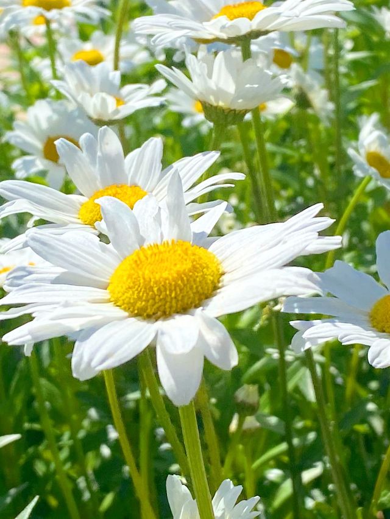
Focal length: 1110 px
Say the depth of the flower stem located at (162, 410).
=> 28.8 cm, roughly.
